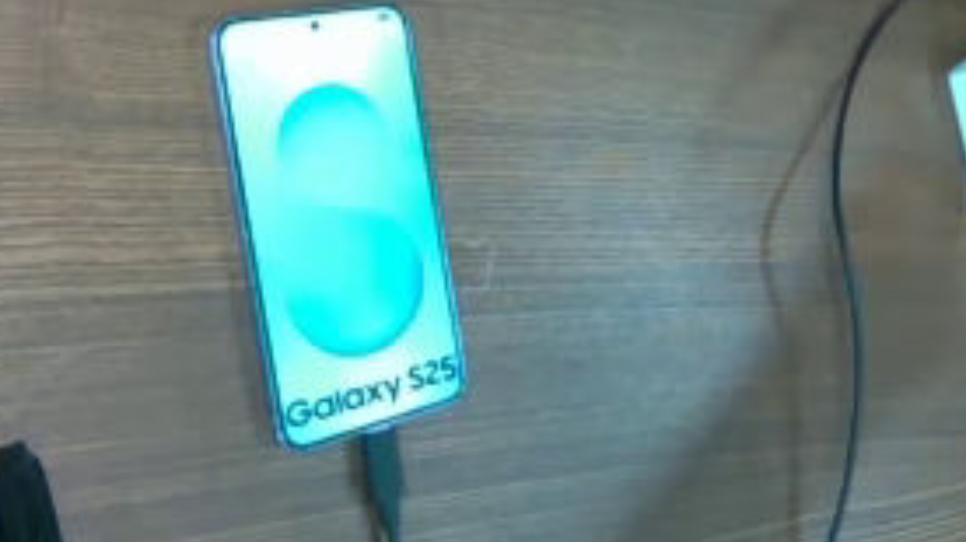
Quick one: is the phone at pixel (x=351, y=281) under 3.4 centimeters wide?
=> No.
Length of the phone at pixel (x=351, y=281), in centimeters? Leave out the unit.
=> 14.2
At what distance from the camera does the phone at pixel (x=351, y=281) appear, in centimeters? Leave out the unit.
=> 38.7
